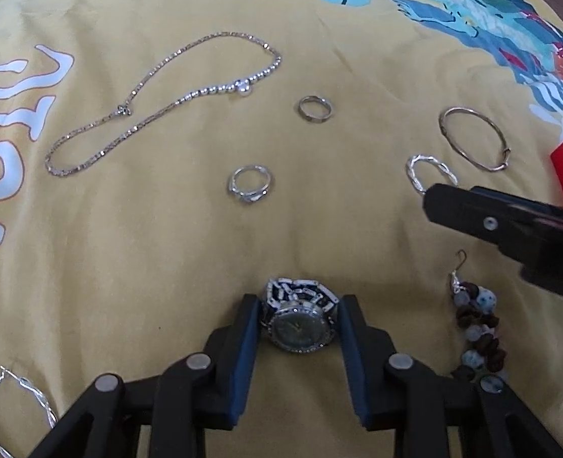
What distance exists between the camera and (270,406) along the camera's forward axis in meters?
0.10

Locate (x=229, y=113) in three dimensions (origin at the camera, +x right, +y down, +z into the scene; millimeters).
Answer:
(-30, -63, 162)

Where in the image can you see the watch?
(300, 320)

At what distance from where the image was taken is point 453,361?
11.2 centimetres

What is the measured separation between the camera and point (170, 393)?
0.217 feet

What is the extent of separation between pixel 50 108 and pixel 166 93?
78mm

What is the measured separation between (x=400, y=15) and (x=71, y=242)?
1.302 ft

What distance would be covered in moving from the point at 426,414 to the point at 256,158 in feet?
0.42

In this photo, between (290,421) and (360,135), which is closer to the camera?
(290,421)

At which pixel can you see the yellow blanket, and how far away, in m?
(355, 210), 0.144 m

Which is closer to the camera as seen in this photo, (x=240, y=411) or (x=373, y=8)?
(x=240, y=411)

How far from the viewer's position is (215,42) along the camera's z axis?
0.19 metres

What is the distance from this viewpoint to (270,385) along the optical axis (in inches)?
3.90

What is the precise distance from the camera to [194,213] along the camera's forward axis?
0.13 m

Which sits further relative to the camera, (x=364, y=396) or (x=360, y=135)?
(x=360, y=135)

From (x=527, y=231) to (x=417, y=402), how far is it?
67mm

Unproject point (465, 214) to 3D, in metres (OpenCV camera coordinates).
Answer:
(0.077, -0.006, 0.114)

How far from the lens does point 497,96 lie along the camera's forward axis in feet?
0.80

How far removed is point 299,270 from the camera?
124 mm
